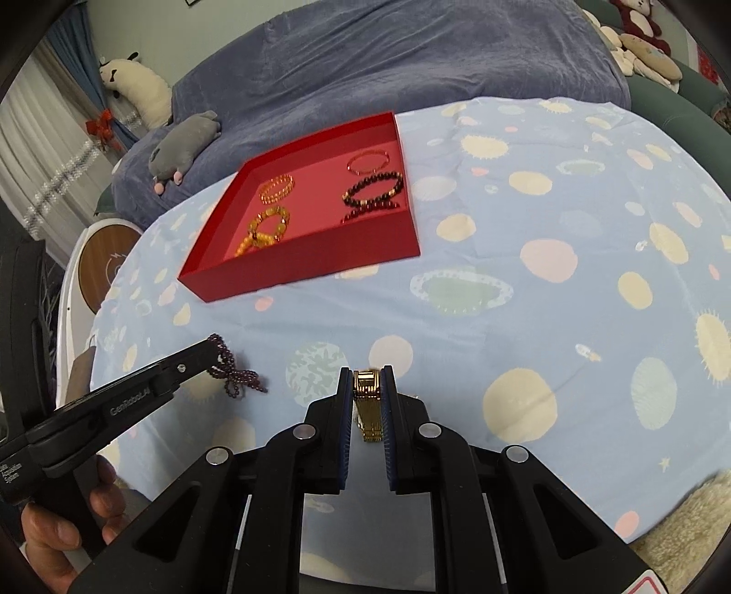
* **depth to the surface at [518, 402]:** 0.141 m.
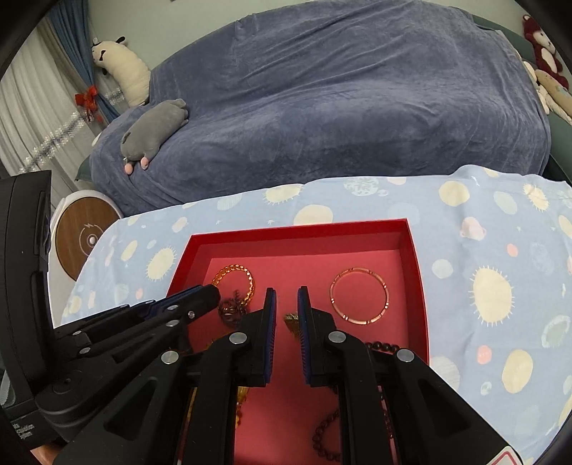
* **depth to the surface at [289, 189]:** 0.333 m.
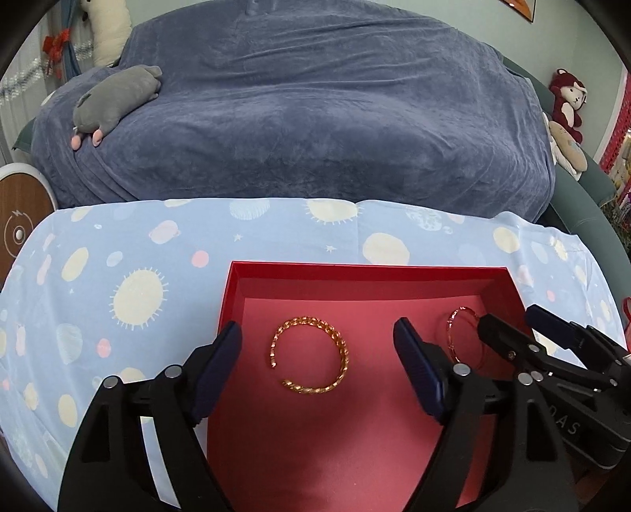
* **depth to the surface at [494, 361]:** 0.167 m.
